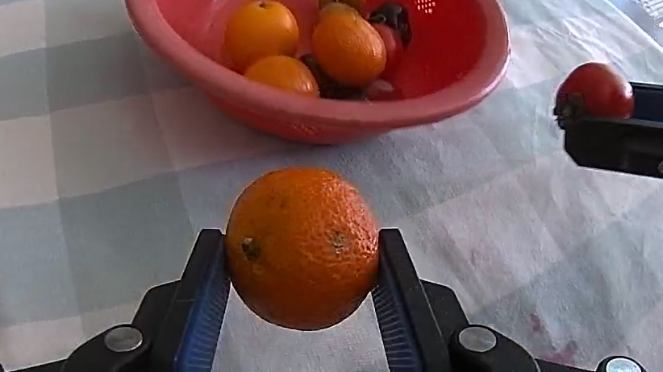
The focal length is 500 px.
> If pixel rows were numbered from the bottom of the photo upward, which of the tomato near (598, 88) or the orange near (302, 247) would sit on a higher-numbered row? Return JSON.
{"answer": "the tomato"}
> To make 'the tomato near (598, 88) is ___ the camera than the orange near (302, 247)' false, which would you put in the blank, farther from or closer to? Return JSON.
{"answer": "closer to"}
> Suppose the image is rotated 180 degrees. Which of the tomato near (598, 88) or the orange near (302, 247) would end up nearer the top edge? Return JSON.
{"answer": "the orange"}
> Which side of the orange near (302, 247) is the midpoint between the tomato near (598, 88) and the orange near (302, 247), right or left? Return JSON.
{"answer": "right"}
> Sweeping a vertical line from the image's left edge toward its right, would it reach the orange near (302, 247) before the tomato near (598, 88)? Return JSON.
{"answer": "yes"}
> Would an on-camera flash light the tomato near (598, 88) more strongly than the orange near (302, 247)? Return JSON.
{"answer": "no"}
